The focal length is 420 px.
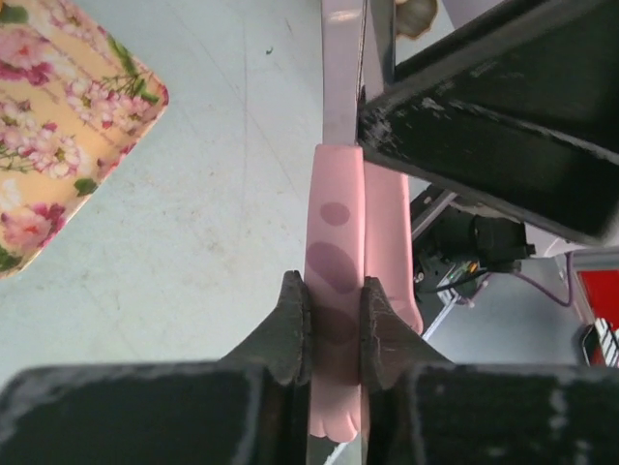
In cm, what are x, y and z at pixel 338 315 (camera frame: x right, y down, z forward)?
(0.9, 2.4, 12.3)

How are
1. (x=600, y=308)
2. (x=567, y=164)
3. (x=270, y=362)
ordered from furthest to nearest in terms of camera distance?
(x=600, y=308) > (x=567, y=164) > (x=270, y=362)

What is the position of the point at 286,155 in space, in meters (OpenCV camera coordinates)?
(-0.024, -0.086, 0.472)

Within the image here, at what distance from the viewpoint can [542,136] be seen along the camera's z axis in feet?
0.345

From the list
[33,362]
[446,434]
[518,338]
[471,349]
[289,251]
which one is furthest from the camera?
[518,338]

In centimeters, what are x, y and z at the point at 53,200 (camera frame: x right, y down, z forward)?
(-20.3, -2.6, 35.0)

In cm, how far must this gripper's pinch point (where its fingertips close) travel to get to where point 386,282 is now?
2.8

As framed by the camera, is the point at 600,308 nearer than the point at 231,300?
No

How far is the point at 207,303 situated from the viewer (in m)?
0.408

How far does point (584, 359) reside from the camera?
798mm

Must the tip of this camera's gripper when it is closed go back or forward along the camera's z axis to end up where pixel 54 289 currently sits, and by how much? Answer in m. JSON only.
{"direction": "forward", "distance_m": 0.197}

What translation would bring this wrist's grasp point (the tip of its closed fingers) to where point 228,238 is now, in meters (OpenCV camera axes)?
(-0.092, -0.012, 0.277)

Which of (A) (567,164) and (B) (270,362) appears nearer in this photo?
(B) (270,362)

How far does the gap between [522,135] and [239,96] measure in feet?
1.261

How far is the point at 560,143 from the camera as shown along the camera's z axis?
0.104 m

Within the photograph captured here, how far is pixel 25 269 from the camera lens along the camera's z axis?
0.338 meters

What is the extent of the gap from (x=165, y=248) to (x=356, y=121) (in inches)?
12.35

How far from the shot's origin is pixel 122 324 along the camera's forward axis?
14.50 inches

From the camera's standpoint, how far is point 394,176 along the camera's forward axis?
6.10 inches

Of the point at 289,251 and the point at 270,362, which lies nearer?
the point at 270,362

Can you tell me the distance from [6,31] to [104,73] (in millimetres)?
68

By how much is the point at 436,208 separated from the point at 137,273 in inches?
15.93

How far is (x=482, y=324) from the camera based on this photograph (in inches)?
24.49

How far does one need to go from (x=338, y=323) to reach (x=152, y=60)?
0.373 metres

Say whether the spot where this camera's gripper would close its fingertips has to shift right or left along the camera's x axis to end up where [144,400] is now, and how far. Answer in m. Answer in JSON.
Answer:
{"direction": "left", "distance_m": 0.025}

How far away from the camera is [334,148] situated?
4.73 inches
